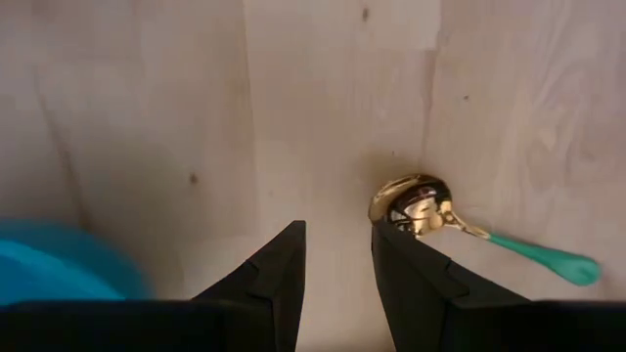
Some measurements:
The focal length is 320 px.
So is the spoon seen at column 429, row 211 left of the fingers, or right of them?
Options: left | right
right
Along the direction of approach, how far does the spoon seen at column 429, row 211 lie ahead of the tips?
Options: 3 centimeters | 6 centimeters | 2 centimeters
6 centimeters
